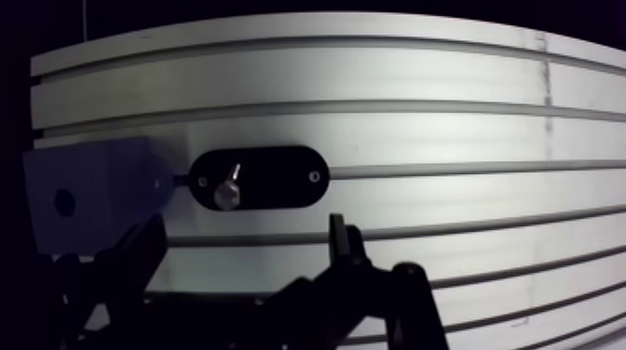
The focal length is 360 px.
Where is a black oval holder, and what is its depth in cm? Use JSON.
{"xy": [283, 178], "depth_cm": 25.6}
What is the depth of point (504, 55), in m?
0.26
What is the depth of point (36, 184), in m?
0.19
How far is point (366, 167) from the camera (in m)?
0.27
